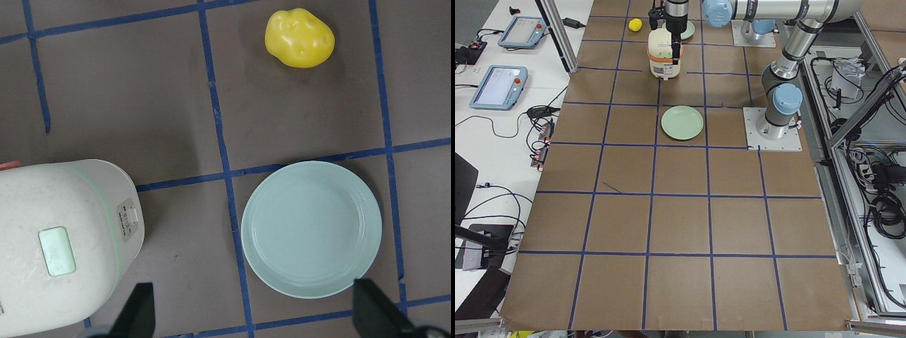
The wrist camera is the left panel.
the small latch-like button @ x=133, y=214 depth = 408 mm
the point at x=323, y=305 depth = 504 mm
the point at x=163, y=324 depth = 505 mm
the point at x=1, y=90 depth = 468 mm
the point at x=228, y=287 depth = 500 mm
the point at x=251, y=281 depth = 500 mm
